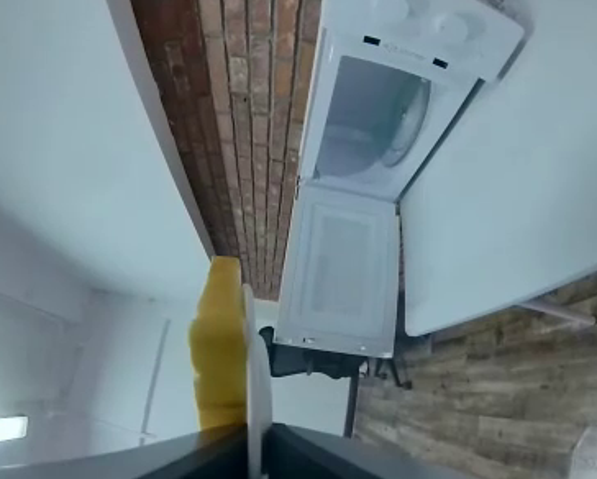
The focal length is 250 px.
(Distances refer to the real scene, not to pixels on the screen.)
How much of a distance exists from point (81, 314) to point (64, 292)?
0.385 metres

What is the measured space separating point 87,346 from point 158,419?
119.6 cm

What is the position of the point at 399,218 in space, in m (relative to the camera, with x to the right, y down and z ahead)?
(0.239, -0.055, 0.592)

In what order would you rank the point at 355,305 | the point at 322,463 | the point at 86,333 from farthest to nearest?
the point at 86,333
the point at 355,305
the point at 322,463

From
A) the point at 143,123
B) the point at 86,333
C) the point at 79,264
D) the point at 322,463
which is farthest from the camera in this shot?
the point at 86,333

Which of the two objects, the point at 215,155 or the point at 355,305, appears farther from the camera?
the point at 215,155

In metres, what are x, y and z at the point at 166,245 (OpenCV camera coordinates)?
(-0.741, 0.006, 1.300)

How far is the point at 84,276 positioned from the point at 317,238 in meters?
2.628

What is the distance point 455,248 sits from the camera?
1.240ft

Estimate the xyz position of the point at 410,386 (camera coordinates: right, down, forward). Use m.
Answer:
(0.792, 0.941, 1.414)

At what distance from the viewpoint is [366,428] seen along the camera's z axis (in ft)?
5.648

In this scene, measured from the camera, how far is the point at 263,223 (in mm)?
1287

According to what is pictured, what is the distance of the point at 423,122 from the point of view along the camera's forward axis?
445 mm

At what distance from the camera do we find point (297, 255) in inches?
20.74

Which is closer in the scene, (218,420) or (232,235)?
(218,420)

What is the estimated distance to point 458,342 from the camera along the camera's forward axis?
3.802 ft

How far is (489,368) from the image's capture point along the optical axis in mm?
901

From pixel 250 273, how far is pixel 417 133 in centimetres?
159.8

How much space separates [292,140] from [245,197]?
14.98 inches

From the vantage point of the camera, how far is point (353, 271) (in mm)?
520

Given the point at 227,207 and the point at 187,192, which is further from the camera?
the point at 227,207

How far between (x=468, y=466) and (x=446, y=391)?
0.418 metres

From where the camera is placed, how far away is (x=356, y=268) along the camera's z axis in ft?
1.722
